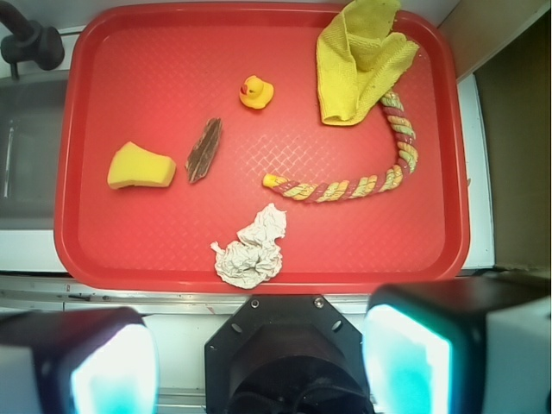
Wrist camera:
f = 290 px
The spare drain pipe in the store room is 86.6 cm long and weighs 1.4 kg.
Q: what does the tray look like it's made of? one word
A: Plastic
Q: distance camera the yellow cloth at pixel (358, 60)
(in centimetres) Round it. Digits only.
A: 28
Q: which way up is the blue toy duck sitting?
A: The duck is yellow, not blue.
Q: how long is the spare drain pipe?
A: The spare drain pipe is 86.6 cm long.
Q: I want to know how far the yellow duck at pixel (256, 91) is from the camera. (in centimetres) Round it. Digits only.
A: 27
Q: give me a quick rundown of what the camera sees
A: A red tray holds a small yellow duck, a yellow sponge-like block, a brown pointed piece, a crumpled white item, a twisted striped rope and a yellow cloth. A grey sink with a dark tap is partly visible on the left. The gripper's black parts and two bright glowing areas are along the bottom.
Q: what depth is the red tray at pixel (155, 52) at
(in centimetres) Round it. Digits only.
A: 29
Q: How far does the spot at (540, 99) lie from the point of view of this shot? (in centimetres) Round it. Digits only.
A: 24
